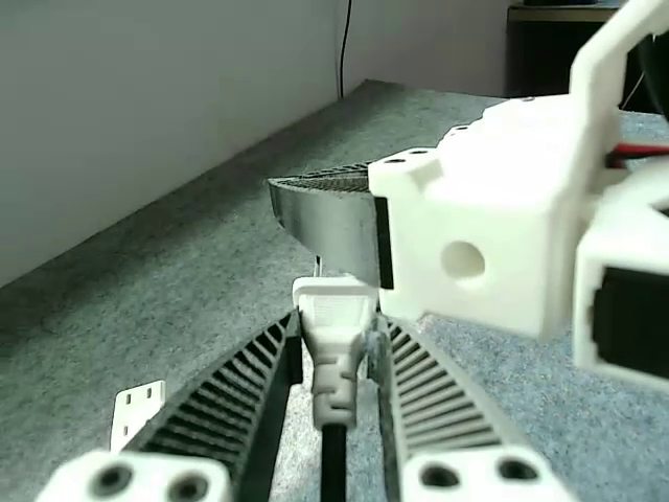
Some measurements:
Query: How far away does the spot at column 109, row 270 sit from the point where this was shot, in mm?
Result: 508
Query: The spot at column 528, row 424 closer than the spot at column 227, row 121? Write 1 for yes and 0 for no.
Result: 1
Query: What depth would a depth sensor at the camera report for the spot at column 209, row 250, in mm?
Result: 511
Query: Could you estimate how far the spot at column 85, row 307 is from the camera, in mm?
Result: 459
